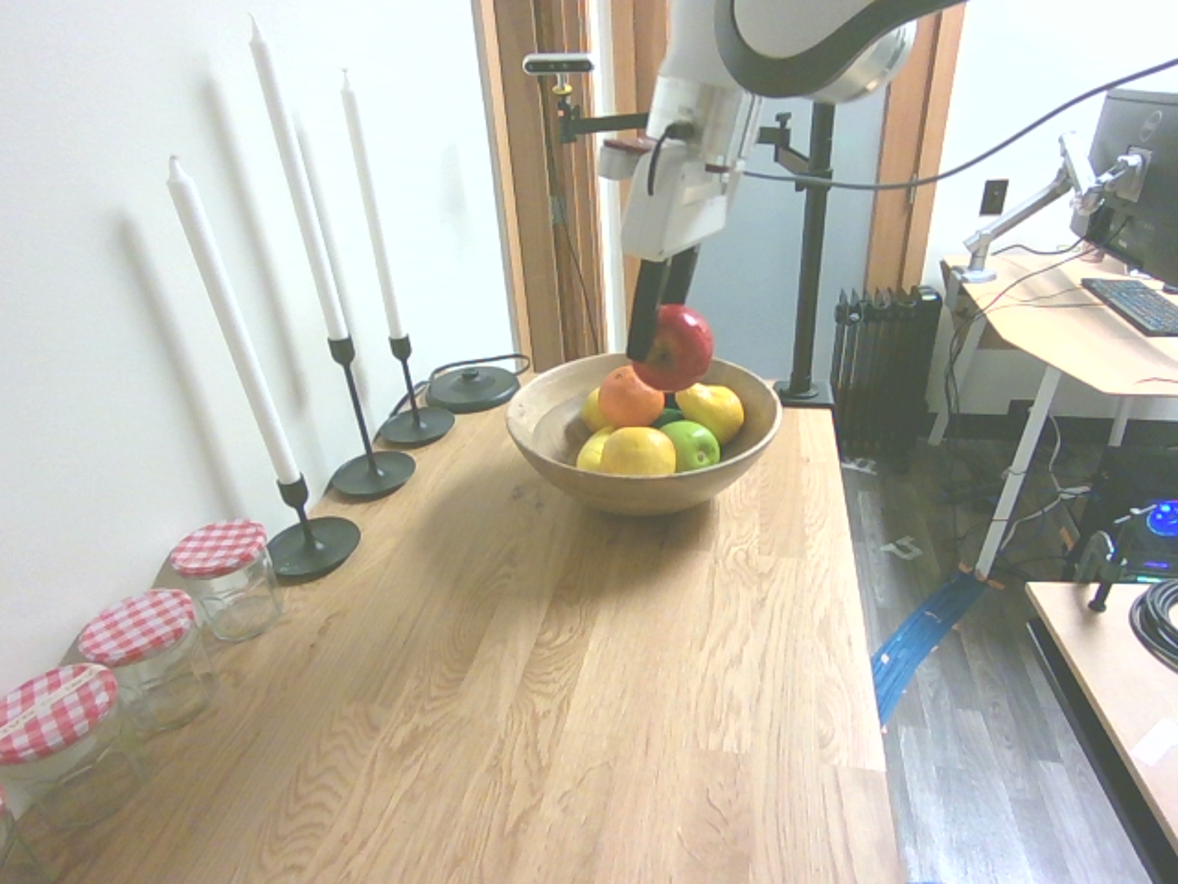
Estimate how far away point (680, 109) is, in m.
0.549
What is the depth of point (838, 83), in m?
0.462
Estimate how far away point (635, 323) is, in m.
0.633
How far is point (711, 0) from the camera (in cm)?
51.3
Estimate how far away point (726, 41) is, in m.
0.447
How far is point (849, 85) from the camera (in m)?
0.481
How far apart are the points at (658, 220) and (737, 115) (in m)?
0.106
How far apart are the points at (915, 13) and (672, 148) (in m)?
0.177
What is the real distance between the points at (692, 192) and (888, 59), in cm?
16.0
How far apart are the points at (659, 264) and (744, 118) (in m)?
0.125
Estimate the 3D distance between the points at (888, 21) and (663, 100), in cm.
19.2
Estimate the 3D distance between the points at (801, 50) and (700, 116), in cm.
13.3
